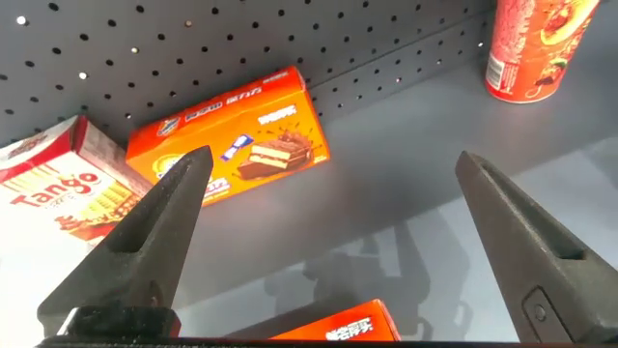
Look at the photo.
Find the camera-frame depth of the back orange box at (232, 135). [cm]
Roughly 28.2 cm from the viewpoint.
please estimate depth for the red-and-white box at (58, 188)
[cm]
The red-and-white box at (58, 188) sits about 27.0 cm away.
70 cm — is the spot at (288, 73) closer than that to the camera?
Yes
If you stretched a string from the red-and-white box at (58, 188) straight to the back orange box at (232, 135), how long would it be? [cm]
Roughly 15.6 cm in a straight line.
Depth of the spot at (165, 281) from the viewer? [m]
Its depth is about 0.086 m.
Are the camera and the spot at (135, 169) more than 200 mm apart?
Yes
